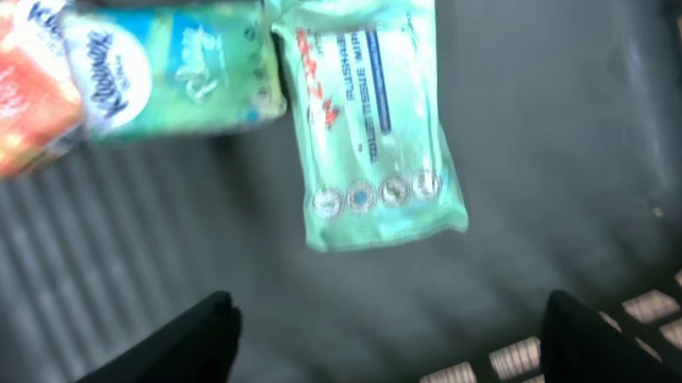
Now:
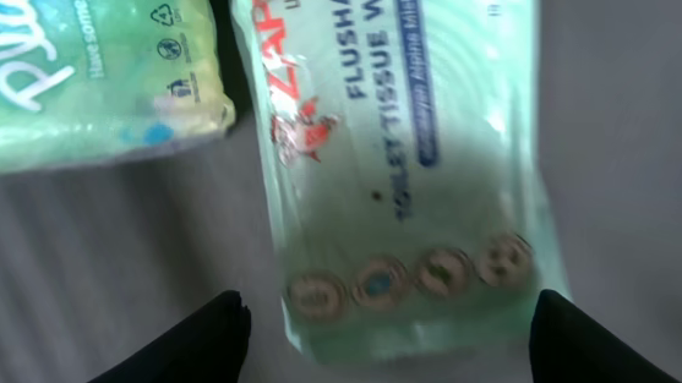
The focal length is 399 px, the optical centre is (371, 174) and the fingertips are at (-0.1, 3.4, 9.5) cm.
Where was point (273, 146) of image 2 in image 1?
[308, 124]
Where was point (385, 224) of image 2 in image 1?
[364, 164]
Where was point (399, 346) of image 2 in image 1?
[371, 237]
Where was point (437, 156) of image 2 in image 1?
[390, 128]
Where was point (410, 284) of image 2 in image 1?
[377, 197]
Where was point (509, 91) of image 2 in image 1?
[425, 96]
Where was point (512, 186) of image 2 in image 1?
[425, 141]
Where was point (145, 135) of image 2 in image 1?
[246, 115]
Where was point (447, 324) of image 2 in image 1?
[397, 222]
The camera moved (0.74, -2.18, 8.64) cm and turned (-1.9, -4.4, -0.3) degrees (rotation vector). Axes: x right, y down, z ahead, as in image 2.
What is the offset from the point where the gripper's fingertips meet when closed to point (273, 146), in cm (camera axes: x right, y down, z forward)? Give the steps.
Match in image 1: (308, 124)
Lens distortion: small
Without the rotation = (308, 124) rotated by (1.9, 4.4, 0.3) degrees = (339, 111)
Parallax in x = 339 - 273 = 66 px
Pixels from centre = 339 - 371 = -32 px
Depth = (focal length * move right - pixels from centre * move ahead) / parallax = (399 * 0.74 - (-32) * 8.64) / 66 = (295.26 - (-276.48)) / 66 = 571.74 / 66 = 8.7 cm
Right of the camera = (x - centre x) * depth / focal length = (273 - 371) * 8.7 / 399 = -2.1 cm
Down from the camera = (y - centre y) * depth / focal length = (146 - 174) * 8.7 / 399 = -0.6 cm
Offset = (right, down, depth) - fingertips = (-2.1, -0.6, 8.7) - (-0.1, 3.4, 9.5) = (-2.0, -4.0, -0.8) cm
Between the fingers? no
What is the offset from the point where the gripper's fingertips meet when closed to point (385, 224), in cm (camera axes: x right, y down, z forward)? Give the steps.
Match in image 1: (364, 164)
Lens distortion: small
Without the rotation = (364, 164) rotated by (1.9, 4.4, 0.3) degrees = (395, 151)
Parallax in y = 151 - 224 = -73 px
Pixels from centre = 151 - 174 = -23 px
Depth = (focal length * move down - pixels from centre * move ahead) / parallax = (399 * (-2.18) - (-23) * 8.64) / (-73) = (-869.82 - (-198.72)) / (-73) = -671.1 / (-73) = 9.2 cm
Right of the camera = (x - centre x) * depth / focal length = (385 - 371) * 9.2 / 399 = 0.3 cm
Down from the camera = (y - centre y) * depth / focal length = (224 - 174) * 9.2 / 399 = 1.2 cm
Offset = (right, down, depth) - fingertips = (0.3, 1.2, 9.2) - (-0.1, 3.4, 9.5) = (0.4, -2.2, -0.3) cm
Between the fingers? no
